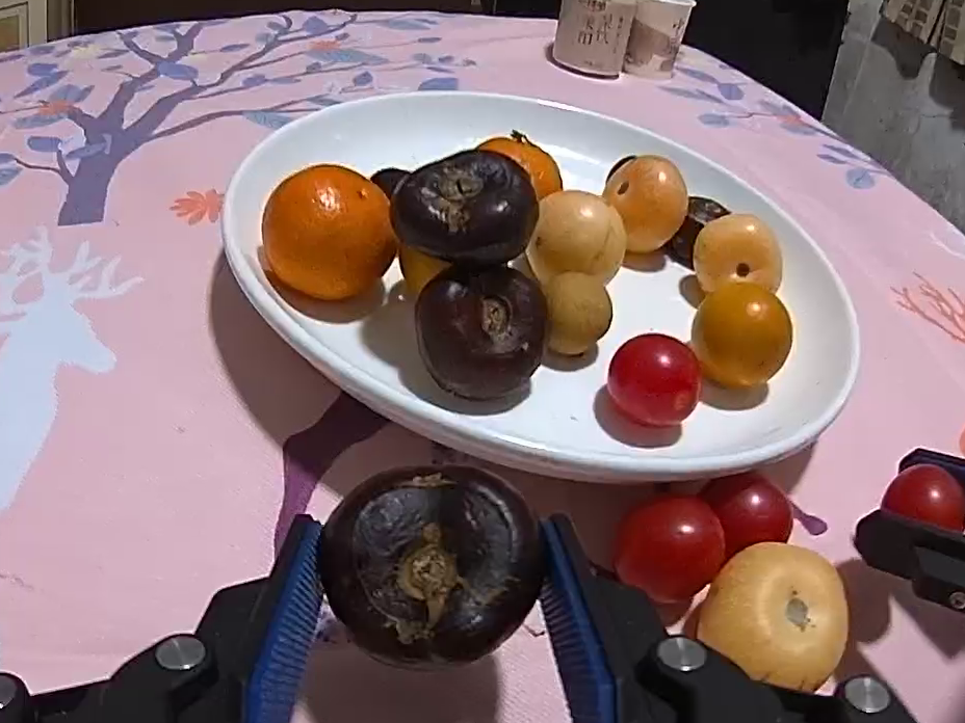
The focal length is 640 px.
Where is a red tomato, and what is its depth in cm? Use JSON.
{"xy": [654, 373], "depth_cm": 18.2}
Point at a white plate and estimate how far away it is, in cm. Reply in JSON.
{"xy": [360, 134], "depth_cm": 29.6}
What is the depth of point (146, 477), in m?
0.173
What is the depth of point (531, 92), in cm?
45.5
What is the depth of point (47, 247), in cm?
24.4
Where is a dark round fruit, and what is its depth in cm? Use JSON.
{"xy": [428, 556], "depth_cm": 10.7}
